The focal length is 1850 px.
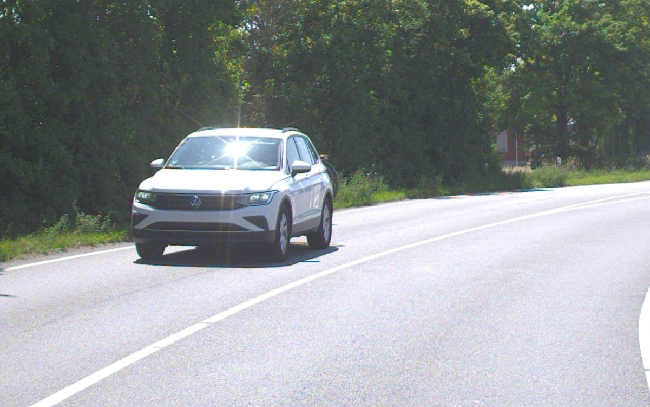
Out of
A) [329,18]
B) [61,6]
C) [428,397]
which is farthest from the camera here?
[329,18]

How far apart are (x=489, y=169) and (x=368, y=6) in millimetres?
10027

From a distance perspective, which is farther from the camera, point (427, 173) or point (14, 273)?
point (427, 173)

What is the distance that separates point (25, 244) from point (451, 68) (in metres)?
31.4

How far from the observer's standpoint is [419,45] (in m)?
50.9

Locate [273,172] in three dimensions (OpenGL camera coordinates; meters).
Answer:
(-0.65, 0.40, -23.46)

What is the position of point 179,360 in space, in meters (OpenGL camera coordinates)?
(-1.02, -1.09, -13.06)

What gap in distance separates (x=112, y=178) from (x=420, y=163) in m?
21.1

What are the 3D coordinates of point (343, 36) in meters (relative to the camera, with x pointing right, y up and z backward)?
(0.45, 3.98, -44.40)

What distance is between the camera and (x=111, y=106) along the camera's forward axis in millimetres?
31549

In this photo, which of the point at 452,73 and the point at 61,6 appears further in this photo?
the point at 452,73

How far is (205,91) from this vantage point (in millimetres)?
36110

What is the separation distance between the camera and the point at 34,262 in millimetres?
22285

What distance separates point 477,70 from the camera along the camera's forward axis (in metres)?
57.5

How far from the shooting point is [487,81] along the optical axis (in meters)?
59.0

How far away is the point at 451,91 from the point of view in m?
54.6

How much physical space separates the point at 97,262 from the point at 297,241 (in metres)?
2.45

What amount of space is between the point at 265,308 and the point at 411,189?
25.7 m

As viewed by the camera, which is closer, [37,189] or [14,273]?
[14,273]

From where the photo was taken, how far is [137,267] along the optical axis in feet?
70.7

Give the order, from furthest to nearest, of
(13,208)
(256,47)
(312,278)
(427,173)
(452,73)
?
(452,73) > (427,173) > (256,47) > (13,208) > (312,278)

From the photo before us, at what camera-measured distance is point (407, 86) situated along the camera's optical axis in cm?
5115

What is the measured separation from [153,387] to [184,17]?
2476 centimetres
